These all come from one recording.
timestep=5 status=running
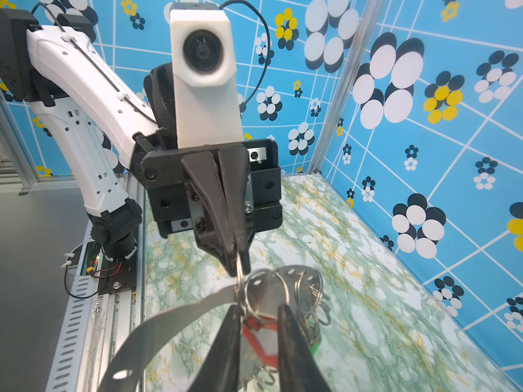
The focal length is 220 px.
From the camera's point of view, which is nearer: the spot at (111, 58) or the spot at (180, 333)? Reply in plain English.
Measured from the camera, the closer of the spot at (111, 58) and the spot at (180, 333) is the spot at (180, 333).
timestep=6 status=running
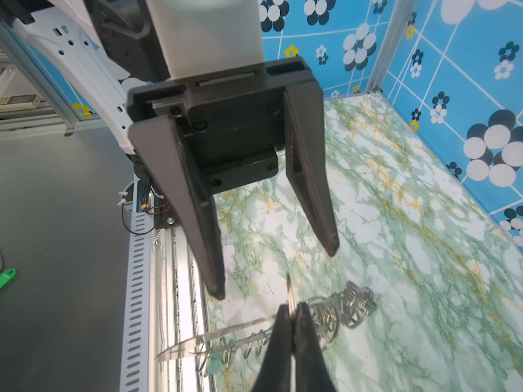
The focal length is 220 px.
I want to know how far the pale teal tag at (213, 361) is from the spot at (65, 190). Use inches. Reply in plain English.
The distance separating the pale teal tag at (213, 361) and the spot at (65, 190) is roughly 19.5 inches.
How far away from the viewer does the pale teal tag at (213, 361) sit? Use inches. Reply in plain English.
The distance from the camera to the pale teal tag at (213, 361) is 15.1 inches.
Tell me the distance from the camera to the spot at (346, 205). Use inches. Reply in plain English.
In this image, the depth of the spot at (346, 205) is roughly 20.8 inches.
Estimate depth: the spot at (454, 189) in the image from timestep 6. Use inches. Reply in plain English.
The camera depth at the spot at (454, 189) in the image from timestep 6 is 21.5 inches.
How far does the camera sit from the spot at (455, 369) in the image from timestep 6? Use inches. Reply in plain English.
The spot at (455, 369) in the image from timestep 6 appears at a camera distance of 13.8 inches.
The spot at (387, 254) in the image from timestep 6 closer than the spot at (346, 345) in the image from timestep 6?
nope
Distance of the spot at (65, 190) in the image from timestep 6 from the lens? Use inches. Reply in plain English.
Measured from the camera, the spot at (65, 190) in the image from timestep 6 is 22.6 inches away.
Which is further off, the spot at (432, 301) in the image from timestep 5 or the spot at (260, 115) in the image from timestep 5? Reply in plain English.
Of the spot at (432, 301) in the image from timestep 5 and the spot at (260, 115) in the image from timestep 5, the one sitting further away is the spot at (260, 115) in the image from timestep 5.
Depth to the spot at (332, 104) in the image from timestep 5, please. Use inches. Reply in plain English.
The range from the camera to the spot at (332, 104) in the image from timestep 5 is 34.6 inches.
